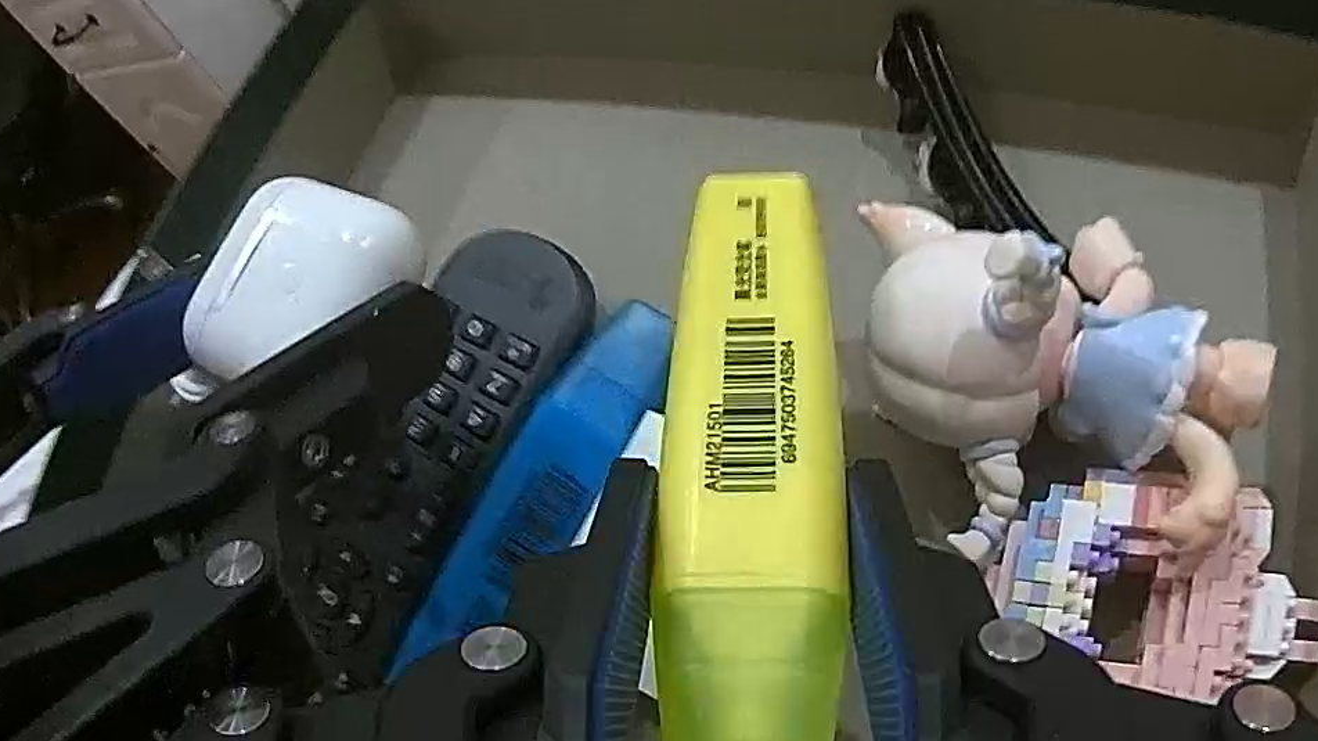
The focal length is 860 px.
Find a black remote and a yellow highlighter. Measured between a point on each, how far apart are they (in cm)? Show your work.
Black remote: at (371, 496), depth ≈ 17.5 cm
Yellow highlighter: at (748, 551), depth ≈ 10.3 cm
Gap across the image ≈ 8.6 cm
Depth gap = 17.5 - 10.3 = 7.2 cm
Total distance = √(gap across the image² + depth gap²) = √(8.6² + 7.2²) = 11.2 cm
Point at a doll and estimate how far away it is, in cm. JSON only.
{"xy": [979, 340], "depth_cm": 13.5}
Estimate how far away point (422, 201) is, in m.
0.24
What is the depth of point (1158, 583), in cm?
12.6
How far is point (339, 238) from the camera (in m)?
0.14
